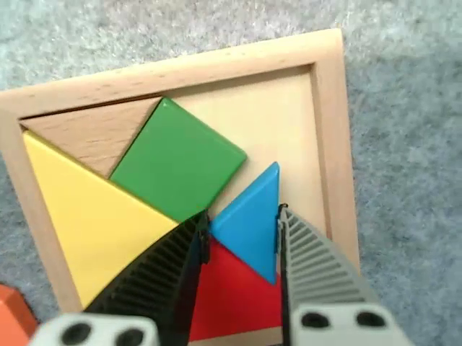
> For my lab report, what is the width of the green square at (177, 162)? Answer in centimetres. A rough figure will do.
3 centimetres
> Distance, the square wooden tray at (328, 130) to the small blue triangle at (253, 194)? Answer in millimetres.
Somewhere around 35 millimetres.
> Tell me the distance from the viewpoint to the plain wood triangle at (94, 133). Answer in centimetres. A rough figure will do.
I'd say 11 centimetres.
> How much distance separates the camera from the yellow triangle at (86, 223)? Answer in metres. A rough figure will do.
I'd say 0.12 metres.
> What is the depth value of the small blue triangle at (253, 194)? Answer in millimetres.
113 millimetres.
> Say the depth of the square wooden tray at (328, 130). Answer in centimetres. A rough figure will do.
The camera is 12 centimetres from the square wooden tray at (328, 130).
